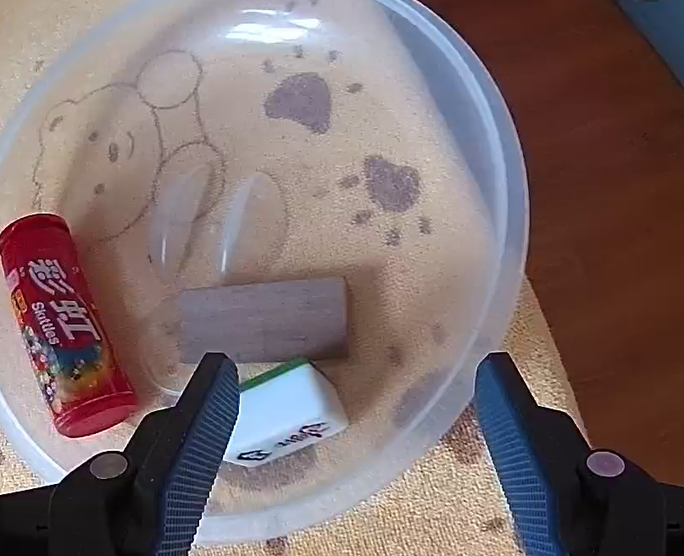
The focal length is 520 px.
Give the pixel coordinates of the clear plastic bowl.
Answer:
(514,174)

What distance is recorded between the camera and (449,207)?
7.45 inches

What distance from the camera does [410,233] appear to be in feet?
0.622

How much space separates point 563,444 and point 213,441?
68 millimetres

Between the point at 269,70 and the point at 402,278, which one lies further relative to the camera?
the point at 269,70

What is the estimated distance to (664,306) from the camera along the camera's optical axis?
804 millimetres

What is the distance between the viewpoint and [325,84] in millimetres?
213

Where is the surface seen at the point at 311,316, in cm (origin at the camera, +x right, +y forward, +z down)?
(-1.0, 17.2, 1.3)

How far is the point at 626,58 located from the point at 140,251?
1.117 meters

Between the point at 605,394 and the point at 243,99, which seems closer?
the point at 243,99

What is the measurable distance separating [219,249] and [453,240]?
8.9cm

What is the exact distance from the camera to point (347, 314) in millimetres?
174

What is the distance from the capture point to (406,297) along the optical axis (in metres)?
0.184

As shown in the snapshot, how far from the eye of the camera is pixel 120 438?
0.617ft

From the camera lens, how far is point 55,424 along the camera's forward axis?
16.6 centimetres

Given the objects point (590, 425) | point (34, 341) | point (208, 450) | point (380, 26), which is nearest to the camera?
point (208, 450)

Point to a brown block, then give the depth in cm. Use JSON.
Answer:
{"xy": [264, 319], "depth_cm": 17.4}

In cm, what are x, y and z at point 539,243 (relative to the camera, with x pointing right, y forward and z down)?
(35.2, 88.5, -5.7)

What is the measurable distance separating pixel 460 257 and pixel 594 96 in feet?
3.156
